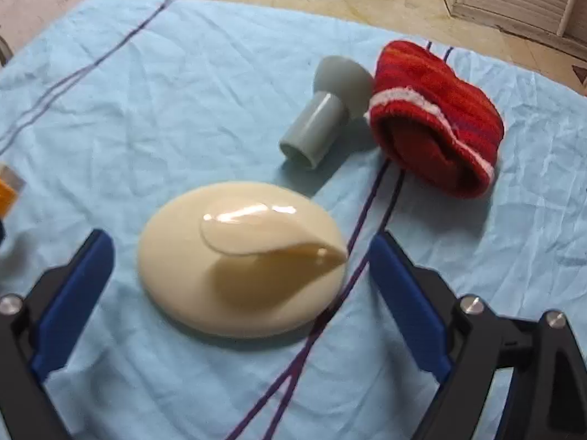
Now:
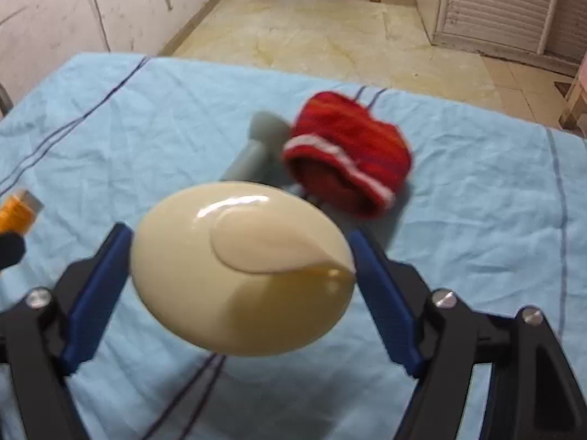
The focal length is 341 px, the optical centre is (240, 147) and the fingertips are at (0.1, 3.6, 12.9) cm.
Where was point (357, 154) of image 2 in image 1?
[451, 117]
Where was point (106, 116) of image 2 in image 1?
[123, 63]
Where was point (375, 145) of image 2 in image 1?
[467, 108]
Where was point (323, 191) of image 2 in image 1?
[418, 162]
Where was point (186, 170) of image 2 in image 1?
[230, 128]
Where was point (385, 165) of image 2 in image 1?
[481, 134]
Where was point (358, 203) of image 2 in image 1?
[458, 179]
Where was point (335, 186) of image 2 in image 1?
[439, 155]
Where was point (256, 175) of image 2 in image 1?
[328, 136]
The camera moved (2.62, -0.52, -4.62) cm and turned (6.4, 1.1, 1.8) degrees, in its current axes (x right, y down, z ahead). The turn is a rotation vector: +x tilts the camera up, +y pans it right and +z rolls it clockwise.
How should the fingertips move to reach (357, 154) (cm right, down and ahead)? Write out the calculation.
Match in image 1: (451, 117)
Lens distortion: too large to triangulate
Depth ≈ 17.4 cm
Right of the camera ≈ 6.2 cm
Down from the camera ≈ 0.4 cm
From the fingertips = (right, down, depth) − fingertips = (6.2, 0.4, 17.4) − (0.1, 3.6, 12.9) = (6.1, -3.2, 4.5) cm
Between the fingers? no
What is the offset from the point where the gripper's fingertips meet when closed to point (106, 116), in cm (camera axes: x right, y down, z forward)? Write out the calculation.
Match in image 1: (123, 63)
Lens distortion: too large to triangulate
Depth ≈ 26.6 cm
Right of the camera ≈ -11.1 cm
Down from the camera ≈ -2.5 cm
From the fingertips = (right, down, depth) − fingertips = (-11.1, -2.5, 26.6) − (0.1, 3.6, 12.9) = (-11.2, -6.1, 13.7) cm
Between the fingers? no
